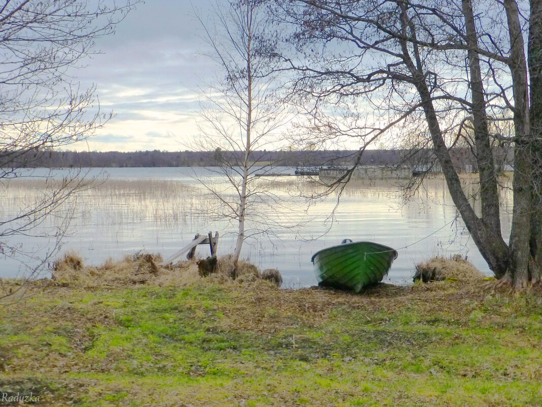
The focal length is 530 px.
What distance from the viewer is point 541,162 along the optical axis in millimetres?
8250

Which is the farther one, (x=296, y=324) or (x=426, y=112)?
(x=426, y=112)

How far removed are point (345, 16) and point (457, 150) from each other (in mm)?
3157

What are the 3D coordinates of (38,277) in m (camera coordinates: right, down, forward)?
(-5.46, 1.74, 12.36)

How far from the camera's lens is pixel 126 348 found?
6398mm

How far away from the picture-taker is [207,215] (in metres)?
14.1

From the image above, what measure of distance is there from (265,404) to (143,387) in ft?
3.94

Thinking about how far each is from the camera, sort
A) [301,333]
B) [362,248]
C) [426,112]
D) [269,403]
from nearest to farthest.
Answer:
[269,403] → [301,333] → [426,112] → [362,248]

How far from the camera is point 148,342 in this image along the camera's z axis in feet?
22.2

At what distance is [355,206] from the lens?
2941 cm

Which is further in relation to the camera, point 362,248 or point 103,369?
point 362,248

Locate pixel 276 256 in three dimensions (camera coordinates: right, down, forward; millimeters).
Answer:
(184, 1681, 16578)

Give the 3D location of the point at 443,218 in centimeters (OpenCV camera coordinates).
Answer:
(816, 72, 2481)

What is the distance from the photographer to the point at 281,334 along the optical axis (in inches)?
292

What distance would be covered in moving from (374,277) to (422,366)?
237 inches

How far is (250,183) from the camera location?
47.8 ft

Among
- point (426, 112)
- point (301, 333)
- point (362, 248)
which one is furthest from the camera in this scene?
point (362, 248)

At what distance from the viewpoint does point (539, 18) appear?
26.4ft

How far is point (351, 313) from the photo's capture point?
872cm

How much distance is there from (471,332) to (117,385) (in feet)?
16.0

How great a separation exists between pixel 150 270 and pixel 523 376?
8.88m

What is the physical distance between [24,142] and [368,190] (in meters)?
35.9

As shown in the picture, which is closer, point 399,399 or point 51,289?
point 399,399
